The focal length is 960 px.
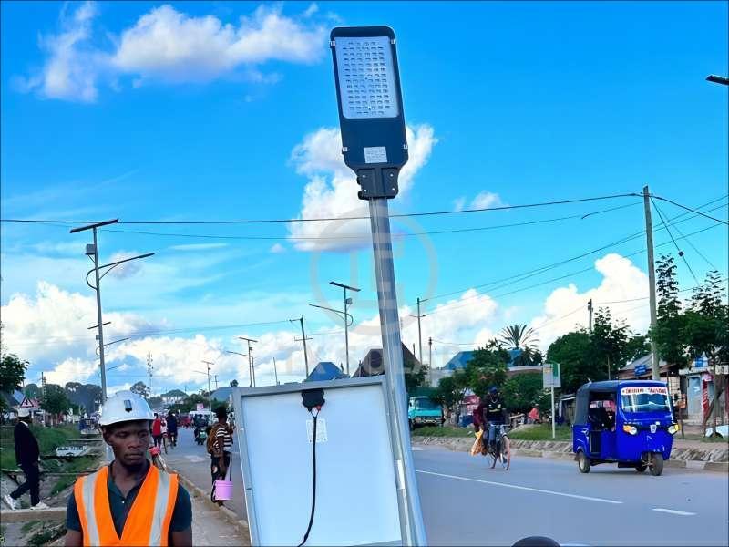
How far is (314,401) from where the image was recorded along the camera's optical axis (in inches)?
170

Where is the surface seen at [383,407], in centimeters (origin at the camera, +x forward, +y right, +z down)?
(437, 9, 61)

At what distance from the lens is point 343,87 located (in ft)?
14.6

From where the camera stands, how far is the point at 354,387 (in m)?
4.38

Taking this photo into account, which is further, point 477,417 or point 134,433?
point 477,417

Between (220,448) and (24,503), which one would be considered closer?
(220,448)

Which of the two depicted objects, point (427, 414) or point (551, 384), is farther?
point (427, 414)

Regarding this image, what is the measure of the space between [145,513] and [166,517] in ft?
0.24

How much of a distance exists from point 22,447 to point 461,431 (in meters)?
26.1

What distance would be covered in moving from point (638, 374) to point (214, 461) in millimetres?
20257

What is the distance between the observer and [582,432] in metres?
17.3

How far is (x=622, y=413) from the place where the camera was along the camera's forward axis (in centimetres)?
1659

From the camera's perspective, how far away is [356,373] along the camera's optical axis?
301 inches

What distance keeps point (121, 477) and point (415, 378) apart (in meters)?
50.6

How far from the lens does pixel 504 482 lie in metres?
16.9

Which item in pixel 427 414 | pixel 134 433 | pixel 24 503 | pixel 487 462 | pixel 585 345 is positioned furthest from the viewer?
pixel 427 414

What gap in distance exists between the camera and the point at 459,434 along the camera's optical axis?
37250 millimetres

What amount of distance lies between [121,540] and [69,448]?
126 ft

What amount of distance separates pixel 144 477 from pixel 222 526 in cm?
951

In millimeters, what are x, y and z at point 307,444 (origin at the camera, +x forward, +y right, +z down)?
(4289, -255, 765)

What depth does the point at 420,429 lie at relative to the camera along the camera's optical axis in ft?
145

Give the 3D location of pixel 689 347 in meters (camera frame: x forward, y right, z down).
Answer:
(21.11, 7.16, 1.64)

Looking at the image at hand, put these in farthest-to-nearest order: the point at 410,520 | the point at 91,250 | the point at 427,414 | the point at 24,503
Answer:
the point at 427,414 > the point at 91,250 > the point at 24,503 > the point at 410,520
